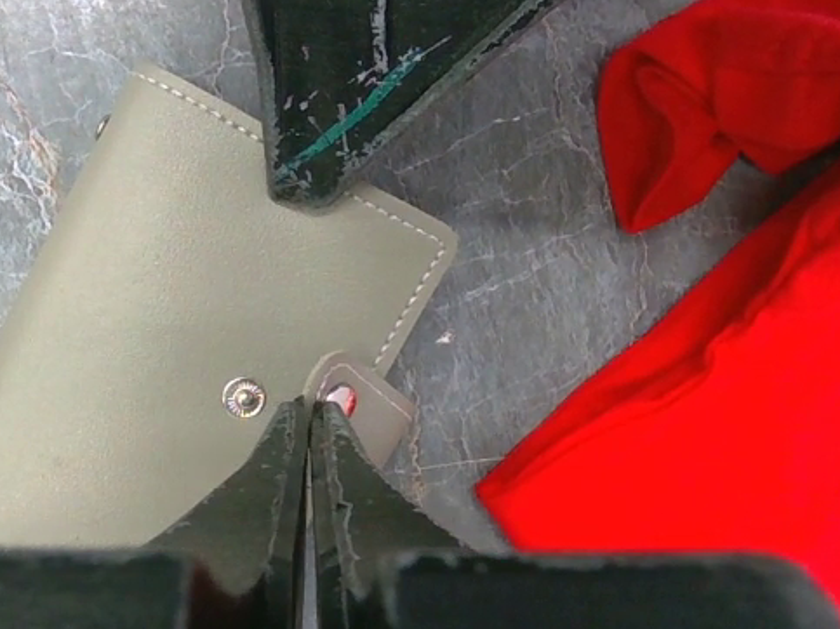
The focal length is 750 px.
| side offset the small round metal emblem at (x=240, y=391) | left by 14 millimeters |
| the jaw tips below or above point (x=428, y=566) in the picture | above |
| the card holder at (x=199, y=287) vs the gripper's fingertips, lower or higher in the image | higher |
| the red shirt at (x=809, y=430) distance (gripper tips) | 148 millimeters |
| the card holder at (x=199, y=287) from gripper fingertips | 34 millimeters |
